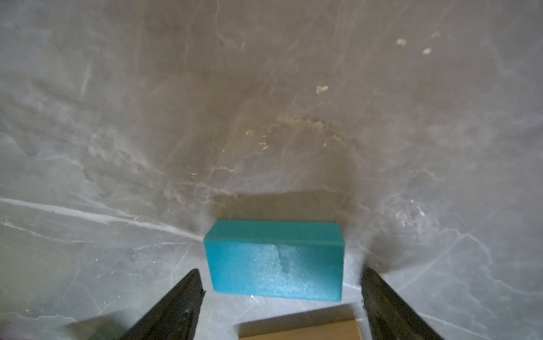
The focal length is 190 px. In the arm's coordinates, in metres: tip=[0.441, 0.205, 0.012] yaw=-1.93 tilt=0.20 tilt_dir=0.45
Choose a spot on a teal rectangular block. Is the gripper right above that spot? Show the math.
Teal rectangular block: pixel (266, 259)
Where the gripper would land: (274, 278)
Gap right in the image ≈ -0.002 m
Gap up in the image ≈ 0.020 m
Image right, in the arm's axes = (cos(yaw), sin(yaw)) = (cos(-1.93), sin(-1.93)) = (-0.352, -0.936)
Image up, in the arm's axes = (-sin(yaw), cos(yaw)) = (0.936, -0.352)
Move = gap right × image right + gap up × image up = -0.002 × (-0.352, -0.936) + 0.020 × (0.936, -0.352) = (0.019, -0.005) m
Goal = tip + move = (0.441, 0.205) + (0.019, -0.005) = (0.460, 0.200) m
Length of the move = √(0.019² + (-0.005)²) = 0.01965 m
Lined up (within 0.02 m)? 0.01965 < 0.02, so yes
